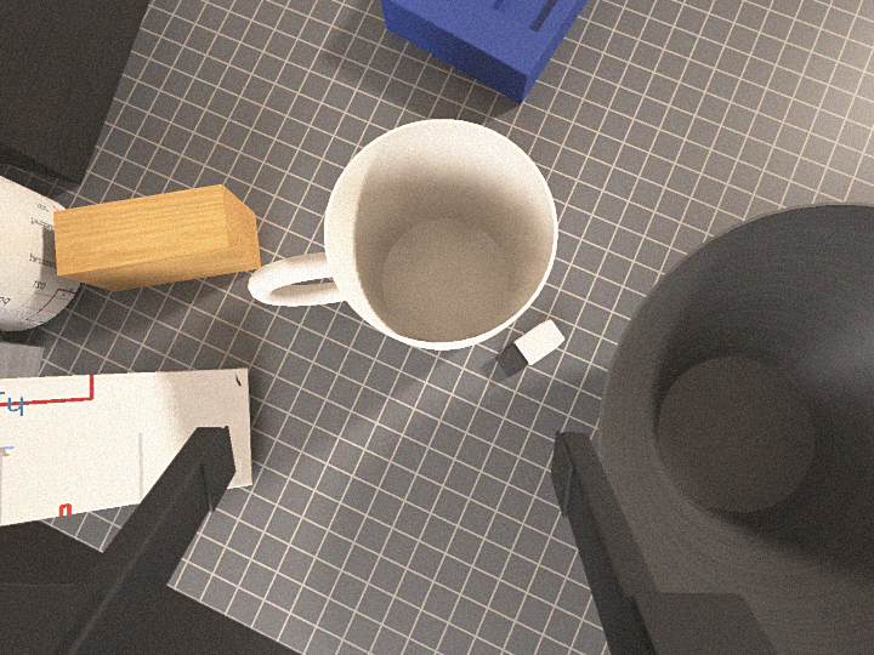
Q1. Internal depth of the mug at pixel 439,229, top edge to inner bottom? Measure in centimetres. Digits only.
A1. 9

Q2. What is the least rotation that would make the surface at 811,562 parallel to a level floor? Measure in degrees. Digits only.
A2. 55

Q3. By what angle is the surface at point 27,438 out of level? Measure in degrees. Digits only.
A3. 35

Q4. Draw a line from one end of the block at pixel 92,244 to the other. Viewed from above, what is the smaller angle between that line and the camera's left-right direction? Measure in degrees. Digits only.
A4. 9

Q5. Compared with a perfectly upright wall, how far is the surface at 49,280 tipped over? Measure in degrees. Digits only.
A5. 0

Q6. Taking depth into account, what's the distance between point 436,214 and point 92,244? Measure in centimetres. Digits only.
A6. 16

